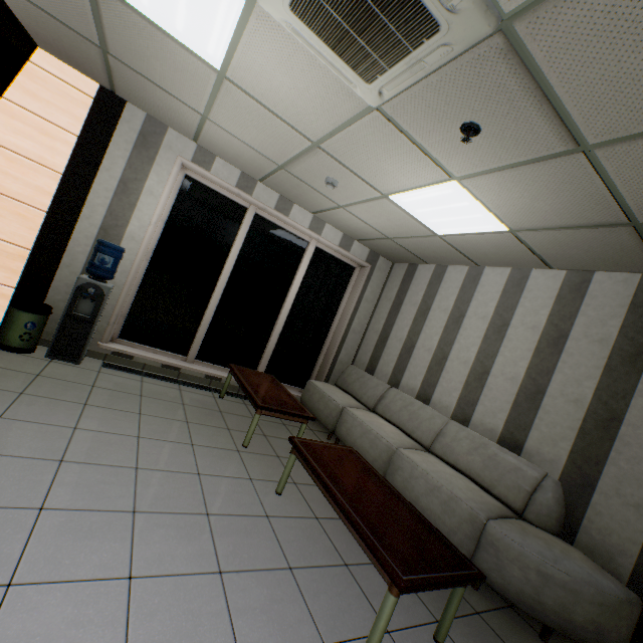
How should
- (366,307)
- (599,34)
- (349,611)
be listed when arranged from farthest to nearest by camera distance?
(366,307)
(349,611)
(599,34)

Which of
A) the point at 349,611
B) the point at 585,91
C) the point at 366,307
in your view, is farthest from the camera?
the point at 366,307

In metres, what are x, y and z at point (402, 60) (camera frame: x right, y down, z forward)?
(0.47, -1.52, 1.88)

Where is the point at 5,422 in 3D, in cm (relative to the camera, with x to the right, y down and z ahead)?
(-244, 78, 248)

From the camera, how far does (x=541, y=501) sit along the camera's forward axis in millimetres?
3100

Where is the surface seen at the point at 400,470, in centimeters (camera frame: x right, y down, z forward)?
(91, 172, 371)

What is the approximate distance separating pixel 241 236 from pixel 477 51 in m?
4.04

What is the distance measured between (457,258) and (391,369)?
2078 millimetres

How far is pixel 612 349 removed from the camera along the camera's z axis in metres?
3.19

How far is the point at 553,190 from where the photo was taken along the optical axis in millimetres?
2525

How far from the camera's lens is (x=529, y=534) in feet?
9.11

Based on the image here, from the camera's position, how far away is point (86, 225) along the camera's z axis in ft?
13.5

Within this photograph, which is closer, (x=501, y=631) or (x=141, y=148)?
(x=501, y=631)

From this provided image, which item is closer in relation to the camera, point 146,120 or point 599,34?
point 599,34

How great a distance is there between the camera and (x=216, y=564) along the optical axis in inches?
78.8

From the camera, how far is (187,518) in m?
2.27

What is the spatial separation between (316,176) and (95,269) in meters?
2.93

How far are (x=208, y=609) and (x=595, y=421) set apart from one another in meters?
3.58

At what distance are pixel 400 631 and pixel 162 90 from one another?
517 centimetres

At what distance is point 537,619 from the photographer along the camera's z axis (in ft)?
8.20

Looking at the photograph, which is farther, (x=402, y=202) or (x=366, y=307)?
(x=366, y=307)

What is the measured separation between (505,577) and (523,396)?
1.83 m

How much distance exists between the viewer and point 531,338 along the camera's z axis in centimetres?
384
